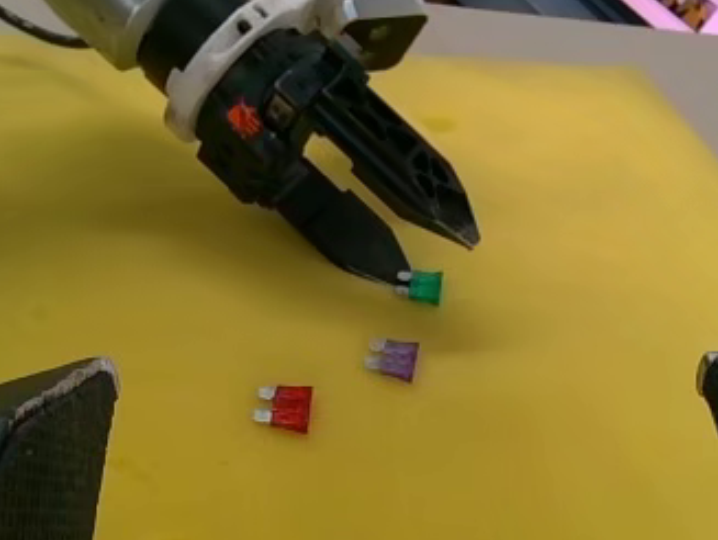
1. What's farther from the viewpoint: the spot at column 209, row 60 or the spot at column 681, row 117?
a) the spot at column 209, row 60
b) the spot at column 681, row 117
b
2. what is distance of the spot at column 345, row 246 to the camera
a) 119 centimetres
b) 35 centimetres
c) 64 centimetres
d) 221 centimetres
b
3. The spot at column 286, row 27 — depth?
a) 33 centimetres
b) 10 centimetres
c) 15 centimetres
d) 22 centimetres
a
4. How far is it from the spot at column 345, row 246 over to the spot at column 343, row 104?
a) 12 centimetres
b) 6 centimetres
b
5. The spot at column 159, row 73: less than 83 centimetres from camera?
a) Yes
b) No
a
